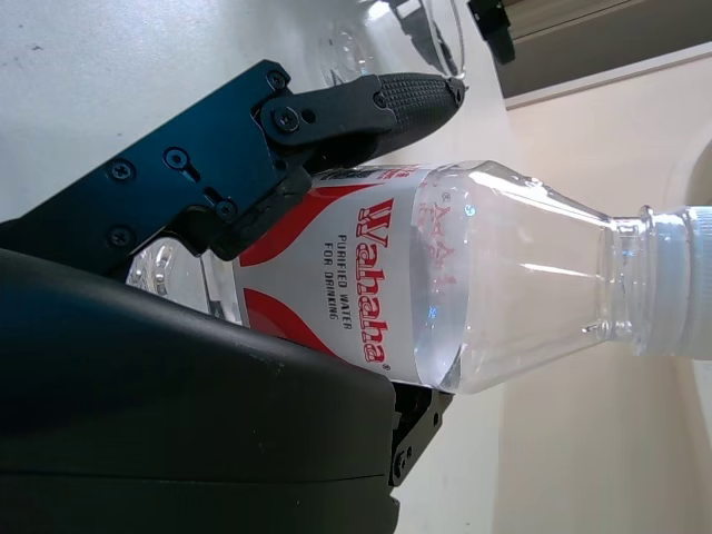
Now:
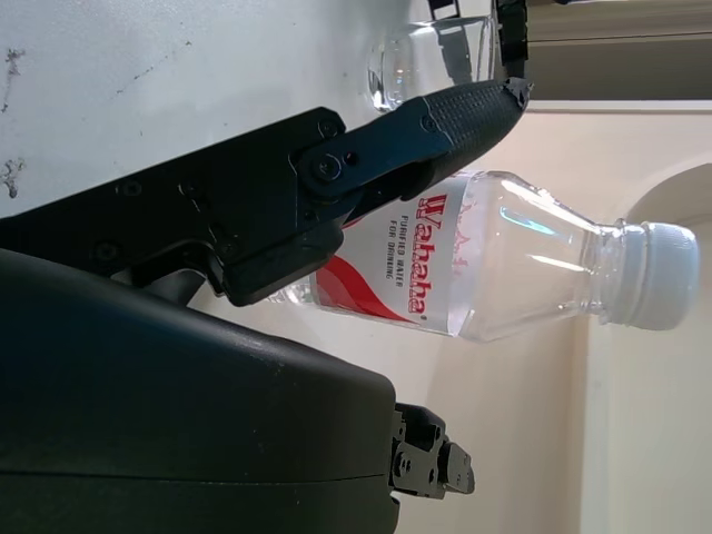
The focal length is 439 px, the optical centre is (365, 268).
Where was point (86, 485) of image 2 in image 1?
on the gripper
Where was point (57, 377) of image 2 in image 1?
on the gripper
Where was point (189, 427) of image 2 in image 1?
on the gripper
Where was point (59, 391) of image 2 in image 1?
on the gripper
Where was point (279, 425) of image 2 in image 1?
on the gripper
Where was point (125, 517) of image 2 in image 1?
on the gripper
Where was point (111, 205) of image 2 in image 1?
on the gripper
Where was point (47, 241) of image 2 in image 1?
on the gripper
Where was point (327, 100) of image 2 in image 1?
hidden
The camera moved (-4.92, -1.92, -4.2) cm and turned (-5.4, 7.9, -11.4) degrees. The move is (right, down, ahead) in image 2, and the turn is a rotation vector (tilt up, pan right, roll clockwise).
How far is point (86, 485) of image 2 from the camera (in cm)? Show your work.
Same point in image 1: it moves with the camera, so can't triangulate
Depth by eye ≈ 4.9 cm
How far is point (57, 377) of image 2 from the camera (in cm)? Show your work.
Same point in image 1: it moves with the camera, so can't triangulate
Depth by eye ≈ 4.8 cm
